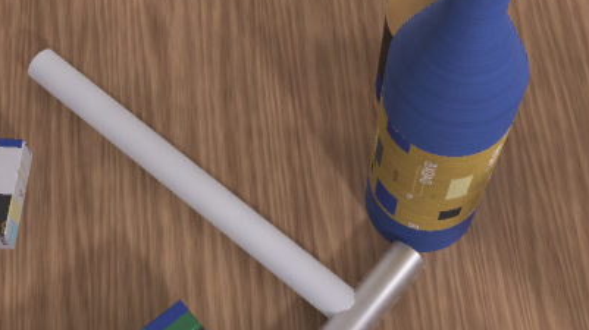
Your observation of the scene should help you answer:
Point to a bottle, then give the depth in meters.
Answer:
(451, 91), 0.523 meters

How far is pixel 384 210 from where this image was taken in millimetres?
674

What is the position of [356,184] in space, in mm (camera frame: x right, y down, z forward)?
(43, 13, 727)

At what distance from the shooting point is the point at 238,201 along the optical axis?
2.285ft

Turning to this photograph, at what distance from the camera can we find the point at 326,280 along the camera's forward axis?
0.670 m

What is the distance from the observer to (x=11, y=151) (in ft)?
2.320

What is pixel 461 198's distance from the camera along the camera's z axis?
62.9 centimetres

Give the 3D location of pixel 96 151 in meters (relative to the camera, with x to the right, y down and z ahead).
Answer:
(-0.140, -0.009, 0.736)

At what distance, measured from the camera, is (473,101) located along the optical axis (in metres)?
0.526

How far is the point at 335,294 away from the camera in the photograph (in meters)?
0.667

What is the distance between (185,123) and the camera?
746mm

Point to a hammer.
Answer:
(247, 229)
